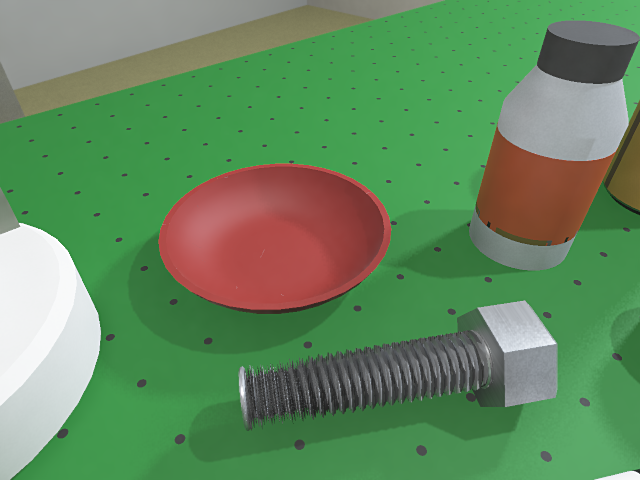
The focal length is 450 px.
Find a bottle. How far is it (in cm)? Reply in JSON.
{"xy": [553, 145], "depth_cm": 16.9}
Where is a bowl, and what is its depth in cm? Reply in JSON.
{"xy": [275, 238], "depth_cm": 21.9}
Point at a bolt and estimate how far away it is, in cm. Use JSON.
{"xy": [418, 369], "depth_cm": 14.1}
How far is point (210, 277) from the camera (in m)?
0.20
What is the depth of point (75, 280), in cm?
16.0
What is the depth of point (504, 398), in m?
0.14
